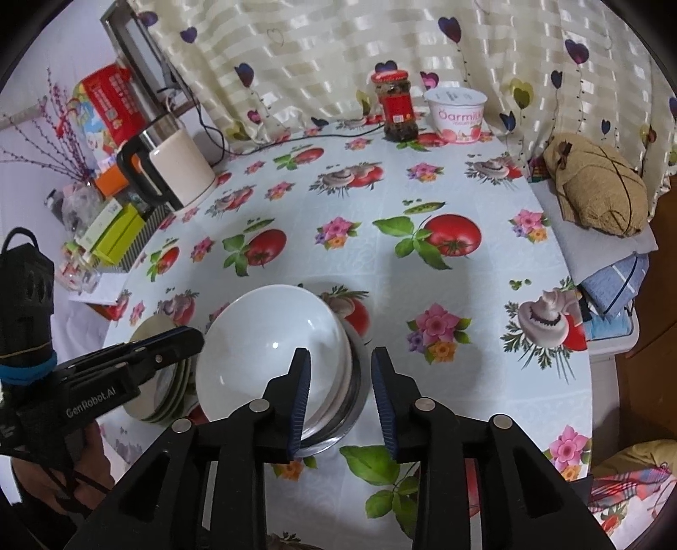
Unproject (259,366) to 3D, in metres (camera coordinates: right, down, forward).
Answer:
(-0.054, 0.054, 0.167)

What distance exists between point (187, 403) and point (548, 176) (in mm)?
847

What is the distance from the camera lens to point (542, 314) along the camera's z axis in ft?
0.619

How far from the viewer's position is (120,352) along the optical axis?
143mm

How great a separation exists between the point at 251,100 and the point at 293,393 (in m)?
0.659

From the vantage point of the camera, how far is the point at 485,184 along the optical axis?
0.301m

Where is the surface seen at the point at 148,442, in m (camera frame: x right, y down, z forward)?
(-0.249, 0.204, 0.228)

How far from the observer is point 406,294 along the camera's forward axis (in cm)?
24.7

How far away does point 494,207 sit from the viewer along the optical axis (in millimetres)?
274

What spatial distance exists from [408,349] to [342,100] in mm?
551

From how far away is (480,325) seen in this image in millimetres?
207

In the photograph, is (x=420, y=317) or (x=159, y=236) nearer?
(x=420, y=317)

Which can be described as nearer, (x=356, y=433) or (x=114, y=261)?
(x=356, y=433)

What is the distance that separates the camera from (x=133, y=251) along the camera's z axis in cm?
49.3

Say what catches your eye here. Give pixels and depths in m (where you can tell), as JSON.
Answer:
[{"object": "metal bowl", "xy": [353, 406]}, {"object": "white bowls", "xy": [275, 351], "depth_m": 0.172}]

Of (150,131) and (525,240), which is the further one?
(150,131)

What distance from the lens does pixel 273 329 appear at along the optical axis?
174 millimetres

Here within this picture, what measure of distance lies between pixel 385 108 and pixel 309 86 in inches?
8.14
